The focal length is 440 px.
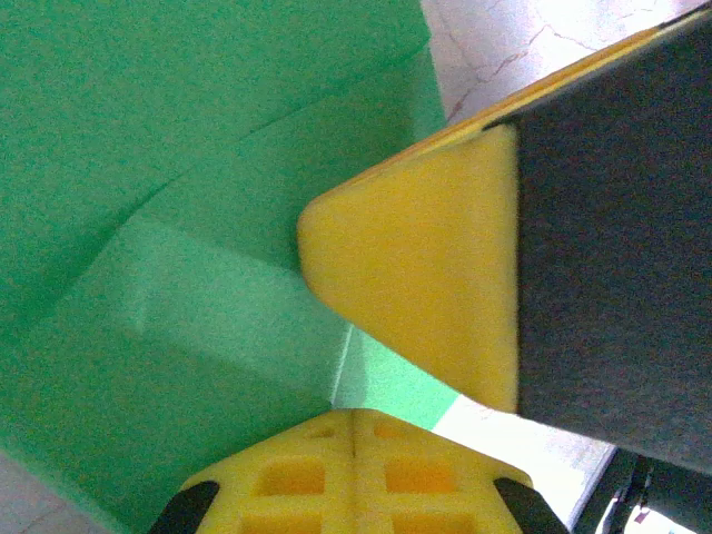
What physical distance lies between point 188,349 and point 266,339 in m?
0.014

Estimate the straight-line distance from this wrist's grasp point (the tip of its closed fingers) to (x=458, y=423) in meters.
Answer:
0.053

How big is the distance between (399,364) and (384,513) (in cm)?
5.0

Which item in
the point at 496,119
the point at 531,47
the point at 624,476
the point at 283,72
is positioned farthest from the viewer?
the point at 624,476

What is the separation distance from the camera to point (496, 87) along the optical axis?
0.109m

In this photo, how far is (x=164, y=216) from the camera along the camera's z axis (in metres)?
0.061

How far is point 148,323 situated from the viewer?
0.204 feet

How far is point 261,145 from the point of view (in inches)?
2.69

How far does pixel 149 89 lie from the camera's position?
2.20 inches

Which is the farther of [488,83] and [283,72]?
[488,83]

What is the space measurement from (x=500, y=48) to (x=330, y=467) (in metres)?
0.102

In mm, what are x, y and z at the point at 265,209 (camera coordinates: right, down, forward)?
(-14, -10, 71)

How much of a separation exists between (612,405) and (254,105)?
63 mm

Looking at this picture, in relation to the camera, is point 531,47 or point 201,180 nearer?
point 201,180

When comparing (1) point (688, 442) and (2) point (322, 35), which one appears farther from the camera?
(2) point (322, 35)

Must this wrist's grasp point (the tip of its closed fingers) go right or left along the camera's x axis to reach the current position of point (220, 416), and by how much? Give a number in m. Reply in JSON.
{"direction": "left", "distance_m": 0.023}

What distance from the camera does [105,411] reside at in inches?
2.39

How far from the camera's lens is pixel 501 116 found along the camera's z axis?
48 millimetres

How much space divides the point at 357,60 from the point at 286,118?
0.019 meters

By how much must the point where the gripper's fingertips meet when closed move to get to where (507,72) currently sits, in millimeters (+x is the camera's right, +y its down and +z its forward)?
(40, -85, 18)

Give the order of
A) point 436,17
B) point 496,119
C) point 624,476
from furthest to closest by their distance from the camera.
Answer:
point 624,476 > point 436,17 > point 496,119

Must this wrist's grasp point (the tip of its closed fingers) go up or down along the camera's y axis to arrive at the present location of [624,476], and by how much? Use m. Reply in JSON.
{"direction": "down", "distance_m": 0.102}

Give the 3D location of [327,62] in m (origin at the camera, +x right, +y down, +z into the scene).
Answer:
(-0.004, -0.035, 0.073)

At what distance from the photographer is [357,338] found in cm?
9.3

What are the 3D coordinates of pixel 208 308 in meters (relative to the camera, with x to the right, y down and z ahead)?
(-0.022, 0.006, 0.068)

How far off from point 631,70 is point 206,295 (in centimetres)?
6.0

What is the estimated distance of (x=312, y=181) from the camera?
0.077 m
